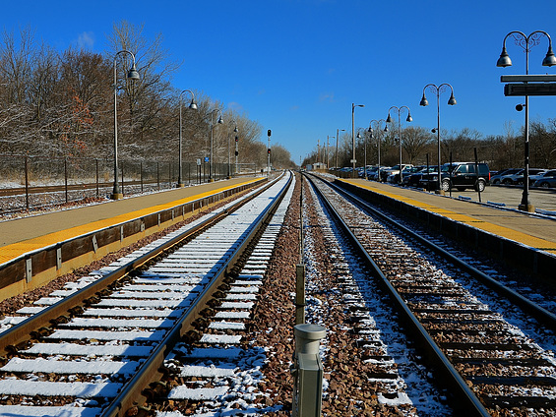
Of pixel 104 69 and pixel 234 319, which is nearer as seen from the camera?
pixel 234 319

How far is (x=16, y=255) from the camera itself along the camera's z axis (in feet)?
28.2

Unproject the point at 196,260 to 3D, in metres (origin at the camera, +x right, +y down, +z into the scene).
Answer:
(-1.79, 1.13, 11.06)

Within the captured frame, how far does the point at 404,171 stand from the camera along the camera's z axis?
216 ft

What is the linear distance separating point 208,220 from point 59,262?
9511mm

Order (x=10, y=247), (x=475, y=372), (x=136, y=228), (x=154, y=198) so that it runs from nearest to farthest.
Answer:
1. (x=475, y=372)
2. (x=10, y=247)
3. (x=136, y=228)
4. (x=154, y=198)

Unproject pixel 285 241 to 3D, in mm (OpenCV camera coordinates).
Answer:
(222, 930, 14249)

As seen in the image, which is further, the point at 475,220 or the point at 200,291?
the point at 475,220

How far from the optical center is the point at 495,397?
4444 mm

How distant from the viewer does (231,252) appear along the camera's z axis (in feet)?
39.6

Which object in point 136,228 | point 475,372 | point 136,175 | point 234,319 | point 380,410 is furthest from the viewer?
point 136,175

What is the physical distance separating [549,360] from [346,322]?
7.88 ft

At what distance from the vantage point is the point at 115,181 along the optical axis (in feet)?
83.1

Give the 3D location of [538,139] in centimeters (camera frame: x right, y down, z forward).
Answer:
(3364, -895, 6496)

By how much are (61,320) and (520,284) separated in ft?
25.1

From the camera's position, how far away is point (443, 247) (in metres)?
13.5

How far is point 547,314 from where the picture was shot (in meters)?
6.71

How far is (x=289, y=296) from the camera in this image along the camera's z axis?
8069mm

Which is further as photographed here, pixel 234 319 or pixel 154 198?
pixel 154 198

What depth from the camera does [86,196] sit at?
29.0 meters

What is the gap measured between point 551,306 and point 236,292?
192 inches

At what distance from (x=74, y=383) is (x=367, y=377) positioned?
9.06 ft

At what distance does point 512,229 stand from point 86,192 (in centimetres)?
2635
